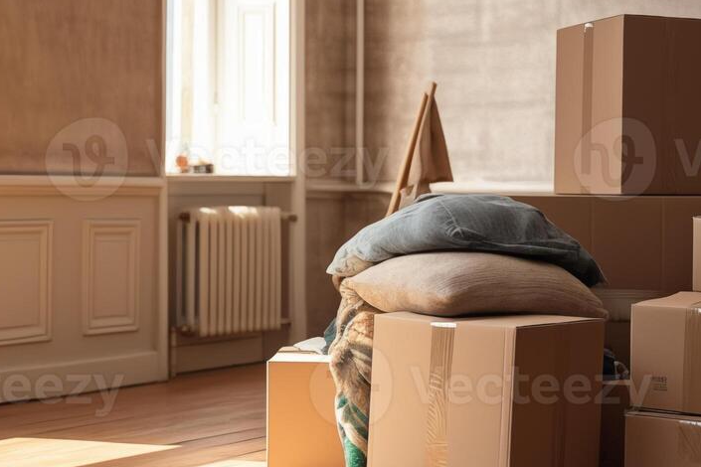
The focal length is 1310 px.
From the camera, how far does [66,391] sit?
502 centimetres

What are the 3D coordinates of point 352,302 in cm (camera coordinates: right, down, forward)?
(1, 18, 342)

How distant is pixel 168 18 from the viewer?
19.3 ft

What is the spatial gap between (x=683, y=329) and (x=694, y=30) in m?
1.31

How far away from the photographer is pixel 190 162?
587cm

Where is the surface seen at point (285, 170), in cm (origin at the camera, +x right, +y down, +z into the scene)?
(-29, -29, 601)

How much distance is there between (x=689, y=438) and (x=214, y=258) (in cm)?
287

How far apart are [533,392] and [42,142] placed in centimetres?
261

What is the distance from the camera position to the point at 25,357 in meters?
4.88

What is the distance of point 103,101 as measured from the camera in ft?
16.9

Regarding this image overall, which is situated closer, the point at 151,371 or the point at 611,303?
the point at 611,303

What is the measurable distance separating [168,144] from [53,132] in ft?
3.07

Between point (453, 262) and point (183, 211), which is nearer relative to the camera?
point (453, 262)

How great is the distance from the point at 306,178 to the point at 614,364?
286cm

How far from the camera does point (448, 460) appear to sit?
3.04 metres

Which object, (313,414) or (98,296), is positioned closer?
(313,414)

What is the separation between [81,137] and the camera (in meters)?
5.06

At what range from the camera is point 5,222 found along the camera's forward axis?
476cm

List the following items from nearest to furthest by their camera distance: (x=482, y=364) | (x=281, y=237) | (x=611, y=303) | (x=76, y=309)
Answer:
(x=482, y=364) → (x=611, y=303) → (x=76, y=309) → (x=281, y=237)

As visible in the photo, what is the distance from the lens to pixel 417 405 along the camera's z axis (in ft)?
10.1

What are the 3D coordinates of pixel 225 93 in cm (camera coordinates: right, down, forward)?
(-58, -65, 609)

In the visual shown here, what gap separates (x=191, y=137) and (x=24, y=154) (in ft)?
4.04

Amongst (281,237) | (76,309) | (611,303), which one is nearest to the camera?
(611,303)
